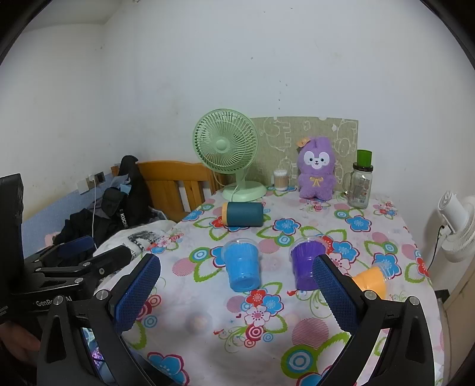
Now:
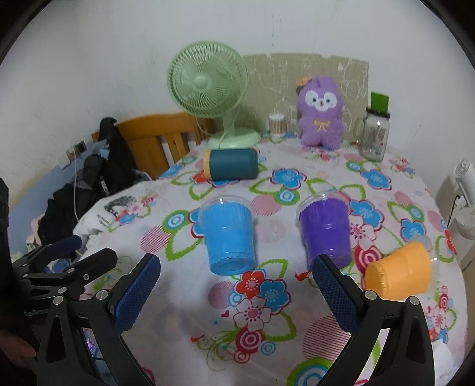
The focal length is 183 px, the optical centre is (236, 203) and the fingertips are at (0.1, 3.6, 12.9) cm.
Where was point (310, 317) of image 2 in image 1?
[297, 318]
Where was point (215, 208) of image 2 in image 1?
[234, 246]
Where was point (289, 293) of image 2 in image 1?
[283, 303]
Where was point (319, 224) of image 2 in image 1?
[303, 256]
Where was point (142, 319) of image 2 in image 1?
[174, 320]
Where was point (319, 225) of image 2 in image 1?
[302, 257]
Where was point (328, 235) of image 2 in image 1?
[308, 264]
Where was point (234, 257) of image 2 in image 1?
[247, 277]
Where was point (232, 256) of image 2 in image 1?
[246, 275]
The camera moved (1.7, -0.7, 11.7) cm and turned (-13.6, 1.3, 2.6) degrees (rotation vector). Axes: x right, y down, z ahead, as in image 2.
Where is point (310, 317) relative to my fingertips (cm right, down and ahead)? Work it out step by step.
In image 1: (297, 318)
Lens distortion: too large to triangulate
Depth by eye ≈ 16.0 cm
Right of the camera ≈ 8.2 cm
Down from the camera ≈ 12.6 cm
Offset = (right, down, depth) - fingertips = (8.2, 12.6, 16.0) - (0.1, 3.6, 12.9) = (8.1, 9.0, 3.1) cm
Between the fingers? no
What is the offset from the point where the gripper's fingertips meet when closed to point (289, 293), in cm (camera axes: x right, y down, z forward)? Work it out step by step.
In image 1: (283, 303)
Lens distortion: too large to triangulate
Depth by eye ≈ 18.8 cm
Right of the camera ≈ 6.3 cm
Down from the camera ≈ 10.6 cm
Offset = (right, down, depth) - fingertips = (6.3, 10.6, 18.8) - (0.1, 3.6, 12.9) = (6.2, 7.0, 5.9) cm
Between the fingers? no
